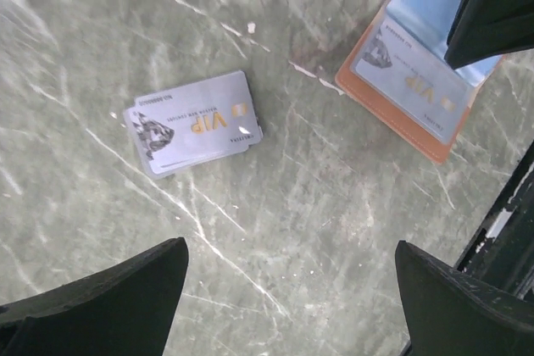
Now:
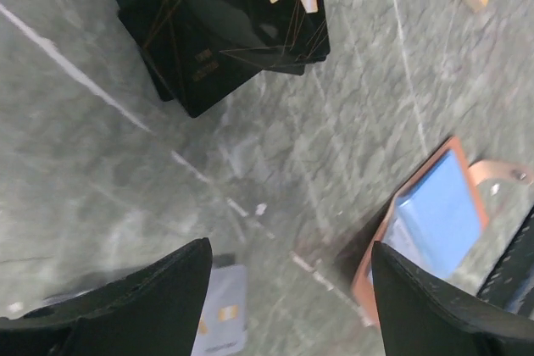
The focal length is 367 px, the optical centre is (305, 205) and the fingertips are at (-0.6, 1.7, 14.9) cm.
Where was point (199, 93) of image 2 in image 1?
out of view
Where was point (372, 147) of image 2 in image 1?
out of view
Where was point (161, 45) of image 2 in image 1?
out of view
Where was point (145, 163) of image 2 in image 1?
[158, 8]
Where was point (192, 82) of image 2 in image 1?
out of view
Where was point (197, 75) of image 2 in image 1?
out of view
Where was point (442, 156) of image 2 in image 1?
out of view
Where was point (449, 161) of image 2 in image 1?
out of view
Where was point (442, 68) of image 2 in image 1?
out of view
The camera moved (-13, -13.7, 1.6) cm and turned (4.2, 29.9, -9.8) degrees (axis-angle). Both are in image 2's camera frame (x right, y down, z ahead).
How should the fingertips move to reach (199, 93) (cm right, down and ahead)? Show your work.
Match in image 1: out of view, so can't triangulate
Estimated depth ≈ 17.7 cm
Right of the camera = (x - centre x) * depth / focal length = (199 - 305) * 17.7 / 367 = -5.1 cm
Down from the camera = (y - centre y) * depth / focal length = (93 - 205) * 17.7 / 367 = -5.4 cm
From the fingertips = (right, down, depth) - fingertips = (-5.1, -5.4, 17.7) - (-0.6, 1.7, 14.9) = (-4.5, -7.1, 2.8) cm
Would the fingertips close on that exact spot? no
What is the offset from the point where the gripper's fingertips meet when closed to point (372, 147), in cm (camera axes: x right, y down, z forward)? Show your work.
Match in image 1: out of view, so can't triangulate
Estimated depth ≈ 25.6 cm
Right of the camera = (x - centre x) * depth / focal length = (372 - 305) * 25.6 / 367 = 4.7 cm
Down from the camera = (y - centre y) * depth / focal length = (147 - 205) * 25.6 / 367 = -4.0 cm
From the fingertips = (right, down, depth) - fingertips = (4.7, -4.0, 25.6) - (-0.6, 1.7, 14.9) = (5.3, -5.7, 10.7) cm
Would the fingertips close on that exact spot? no
